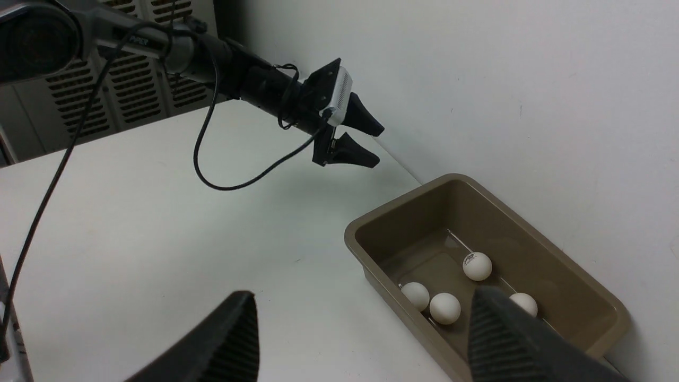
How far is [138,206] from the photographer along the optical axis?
749 mm

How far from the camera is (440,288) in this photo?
2.293ft

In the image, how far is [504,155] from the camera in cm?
66.8

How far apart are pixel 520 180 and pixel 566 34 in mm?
203

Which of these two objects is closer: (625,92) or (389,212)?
(625,92)

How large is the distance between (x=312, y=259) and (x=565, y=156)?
36.8 centimetres

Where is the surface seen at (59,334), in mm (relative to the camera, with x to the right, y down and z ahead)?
(-359, 167, 598)

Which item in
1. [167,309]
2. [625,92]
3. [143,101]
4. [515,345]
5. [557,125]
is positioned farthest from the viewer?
[143,101]

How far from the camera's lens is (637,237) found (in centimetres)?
54.9

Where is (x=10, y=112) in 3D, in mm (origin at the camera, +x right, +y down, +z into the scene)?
(-637, -164, 905)

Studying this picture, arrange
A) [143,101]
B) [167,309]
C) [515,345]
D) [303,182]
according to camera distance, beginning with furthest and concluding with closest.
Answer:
[143,101] → [303,182] → [167,309] → [515,345]

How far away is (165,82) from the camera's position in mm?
1078

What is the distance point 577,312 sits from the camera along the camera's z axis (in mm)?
631

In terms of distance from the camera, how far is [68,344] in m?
0.590

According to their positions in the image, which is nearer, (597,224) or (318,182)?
(597,224)

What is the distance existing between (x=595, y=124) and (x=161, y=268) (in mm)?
583

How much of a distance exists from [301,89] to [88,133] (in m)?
0.622

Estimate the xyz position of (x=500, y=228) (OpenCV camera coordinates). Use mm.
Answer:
(216, 42, 692)

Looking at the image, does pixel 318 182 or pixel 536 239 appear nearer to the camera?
pixel 536 239

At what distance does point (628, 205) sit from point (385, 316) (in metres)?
0.324

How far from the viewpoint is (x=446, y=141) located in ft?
2.475

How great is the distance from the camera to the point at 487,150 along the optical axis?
0.689 m

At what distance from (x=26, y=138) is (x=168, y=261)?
0.508m
